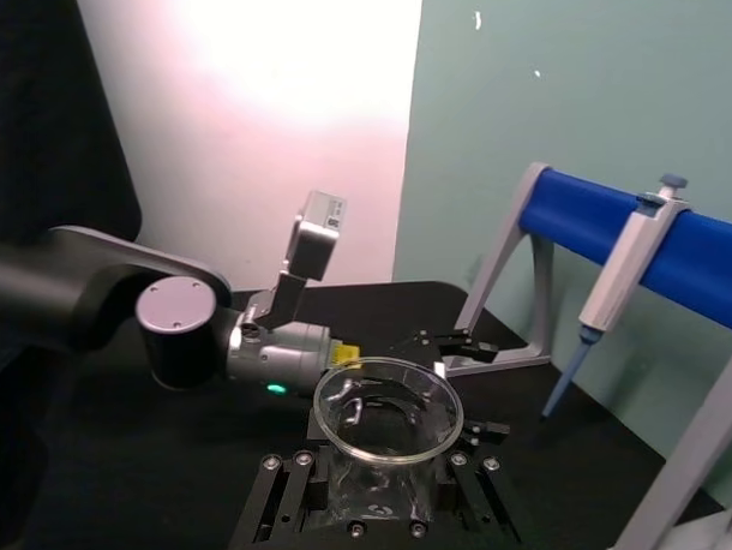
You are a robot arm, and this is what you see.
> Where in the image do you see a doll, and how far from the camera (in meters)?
Not in this picture
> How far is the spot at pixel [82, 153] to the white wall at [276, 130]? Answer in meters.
0.390
